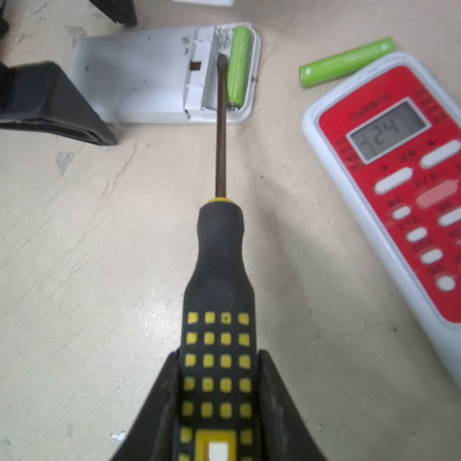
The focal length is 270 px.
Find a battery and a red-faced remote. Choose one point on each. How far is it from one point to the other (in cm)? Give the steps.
Battery: at (238, 64), depth ~ 14.9 cm
Red-faced remote: at (442, 211), depth ~ 10.3 cm
Difference in the image plane ~ 10.6 cm
Depth difference = 14.9 - 10.3 = 4.6 cm
Straight-line distance = sqrt(difference in the image plane**2 + depth difference**2) = sqrt(10.6**2 + 4.6**2) = 11.6 cm
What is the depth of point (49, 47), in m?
0.227
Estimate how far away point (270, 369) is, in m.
0.075
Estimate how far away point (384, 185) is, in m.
0.111
